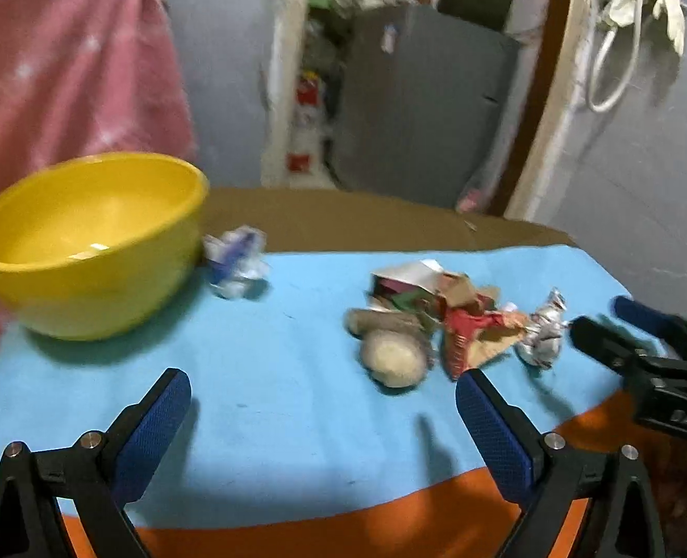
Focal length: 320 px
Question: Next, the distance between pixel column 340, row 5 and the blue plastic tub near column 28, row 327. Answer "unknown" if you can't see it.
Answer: unknown

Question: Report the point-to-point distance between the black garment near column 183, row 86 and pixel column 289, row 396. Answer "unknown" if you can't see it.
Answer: unknown

Question: Depth estimate for pixel column 555, row 204, please.
Answer: About 801 mm.

Question: depth of the small crumpled white wrapper near column 238, row 268
Answer "unknown" if you can't see it.
Answer: About 154 mm.

